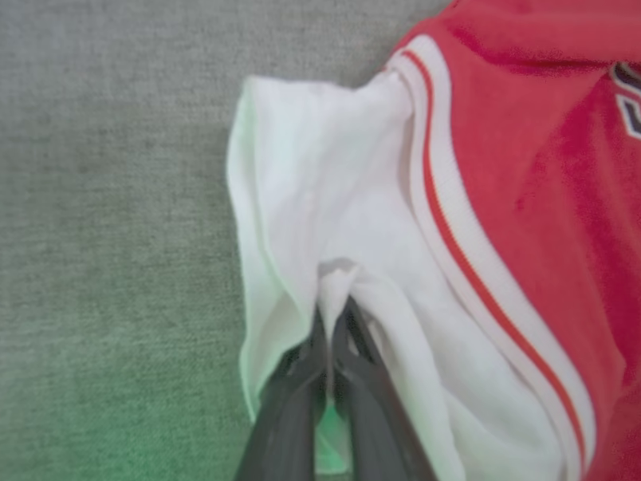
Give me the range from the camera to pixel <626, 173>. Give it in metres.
0.130 metres

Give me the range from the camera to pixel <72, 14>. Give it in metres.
0.101 metres

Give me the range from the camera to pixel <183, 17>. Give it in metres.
0.108 metres

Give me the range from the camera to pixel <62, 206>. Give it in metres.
0.096 metres

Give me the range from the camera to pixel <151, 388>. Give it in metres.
0.094 metres

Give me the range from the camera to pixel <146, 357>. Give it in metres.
0.094 metres

